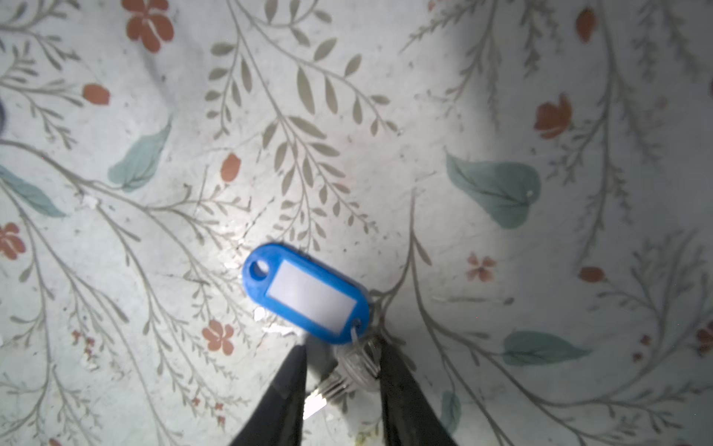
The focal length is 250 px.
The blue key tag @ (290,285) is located 3.3 cm from the end effector's fingertips.
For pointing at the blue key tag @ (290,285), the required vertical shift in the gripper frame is up.
